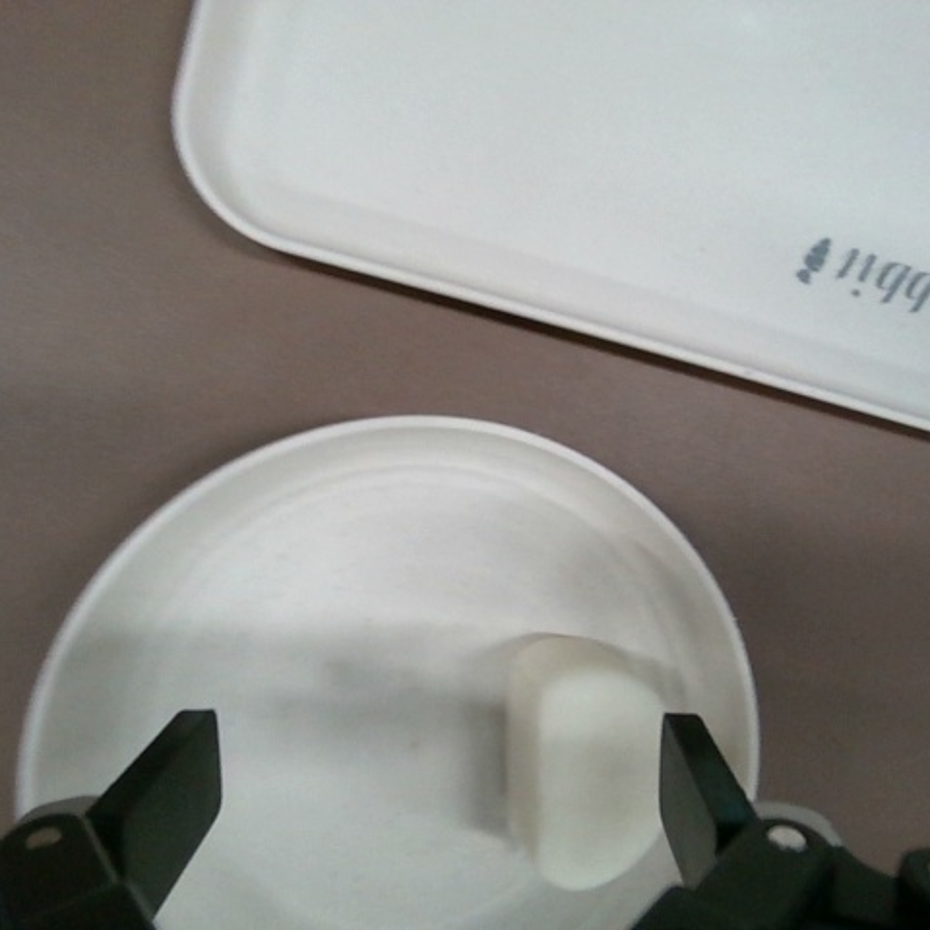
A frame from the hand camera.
Before approaching the tray at pixel (832, 202), the arm must first move 120mm right and 142mm up.
The z-distance from the camera to the tray at pixel (832, 202) is 238mm.
